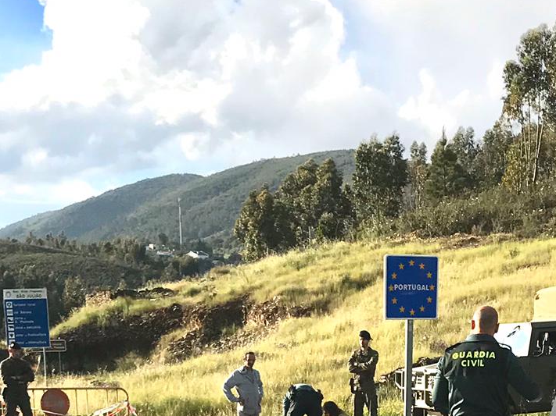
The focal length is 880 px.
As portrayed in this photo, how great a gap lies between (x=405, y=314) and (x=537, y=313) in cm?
638

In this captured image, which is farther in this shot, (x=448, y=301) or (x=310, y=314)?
(x=310, y=314)

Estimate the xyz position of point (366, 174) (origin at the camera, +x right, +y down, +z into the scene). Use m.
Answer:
(7.87, -2.96, 77.92)

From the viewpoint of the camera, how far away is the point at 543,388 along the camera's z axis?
1517 cm

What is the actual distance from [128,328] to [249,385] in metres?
33.9

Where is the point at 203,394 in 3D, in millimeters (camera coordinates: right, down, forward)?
(-1917, 4844, 22663)

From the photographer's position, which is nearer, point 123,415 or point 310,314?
point 123,415

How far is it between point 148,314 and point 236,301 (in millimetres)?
5223

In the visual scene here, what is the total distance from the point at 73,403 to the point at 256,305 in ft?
56.3

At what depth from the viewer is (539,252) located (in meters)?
38.9

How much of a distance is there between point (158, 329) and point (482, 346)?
133ft

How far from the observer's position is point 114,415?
19.7 meters

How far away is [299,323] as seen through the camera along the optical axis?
3725 centimetres

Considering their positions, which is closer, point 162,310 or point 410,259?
point 410,259

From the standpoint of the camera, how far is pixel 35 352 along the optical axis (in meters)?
48.7

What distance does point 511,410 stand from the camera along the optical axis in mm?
6099

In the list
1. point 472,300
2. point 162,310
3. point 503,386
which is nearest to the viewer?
point 503,386

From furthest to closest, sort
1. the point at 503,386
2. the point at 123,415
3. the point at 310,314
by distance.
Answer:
the point at 310,314, the point at 123,415, the point at 503,386

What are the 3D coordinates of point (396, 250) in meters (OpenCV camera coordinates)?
(6.70, 2.40, 49.41)

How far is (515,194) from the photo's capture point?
58.2 m

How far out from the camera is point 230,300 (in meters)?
44.7

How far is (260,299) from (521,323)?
2776 cm

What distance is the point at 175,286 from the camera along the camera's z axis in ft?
177
